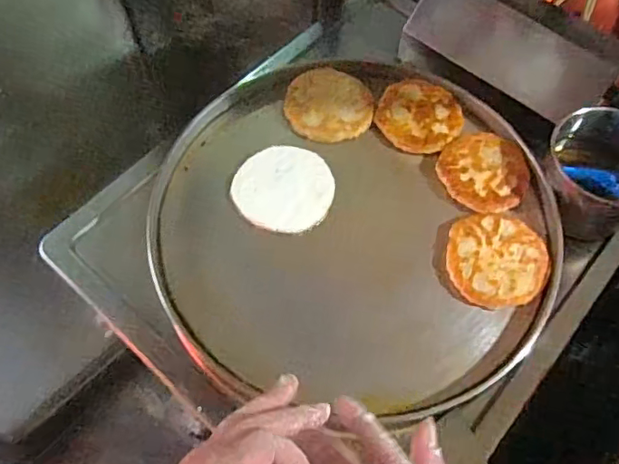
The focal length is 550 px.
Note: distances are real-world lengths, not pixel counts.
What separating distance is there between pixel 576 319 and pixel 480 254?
17.0 cm

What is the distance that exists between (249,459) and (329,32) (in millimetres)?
830

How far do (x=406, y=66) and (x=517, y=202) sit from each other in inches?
12.79

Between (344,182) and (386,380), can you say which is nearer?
(386,380)

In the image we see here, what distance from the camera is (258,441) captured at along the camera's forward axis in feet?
1.143

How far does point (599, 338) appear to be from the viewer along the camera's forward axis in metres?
0.688

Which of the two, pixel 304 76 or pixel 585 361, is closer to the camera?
pixel 585 361

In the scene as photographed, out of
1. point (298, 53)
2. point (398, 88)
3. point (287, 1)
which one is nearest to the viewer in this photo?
point (398, 88)

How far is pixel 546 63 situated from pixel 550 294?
4.747 ft

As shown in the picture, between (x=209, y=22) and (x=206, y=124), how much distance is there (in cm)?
129.8

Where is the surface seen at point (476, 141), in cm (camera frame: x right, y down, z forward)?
(23.4, -12.7, 77.4)

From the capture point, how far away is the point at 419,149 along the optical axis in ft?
2.542

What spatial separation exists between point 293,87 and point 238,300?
1.130 ft

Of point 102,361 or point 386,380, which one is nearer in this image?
point 386,380

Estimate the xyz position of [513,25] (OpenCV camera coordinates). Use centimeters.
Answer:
(69.6, -70.4, 187.8)

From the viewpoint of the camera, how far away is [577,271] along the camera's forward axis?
29.86 inches

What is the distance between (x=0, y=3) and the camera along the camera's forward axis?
1.365 metres

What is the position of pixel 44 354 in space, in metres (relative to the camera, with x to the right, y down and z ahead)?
(-0.609, 0.283, 1.267)

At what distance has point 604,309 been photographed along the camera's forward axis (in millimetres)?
724

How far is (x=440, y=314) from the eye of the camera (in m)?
0.674

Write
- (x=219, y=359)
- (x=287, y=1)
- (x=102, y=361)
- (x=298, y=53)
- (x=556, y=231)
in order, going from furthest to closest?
(x=287, y=1) → (x=102, y=361) → (x=298, y=53) → (x=556, y=231) → (x=219, y=359)

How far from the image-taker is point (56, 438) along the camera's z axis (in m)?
1.254

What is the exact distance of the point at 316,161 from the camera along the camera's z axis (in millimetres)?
768
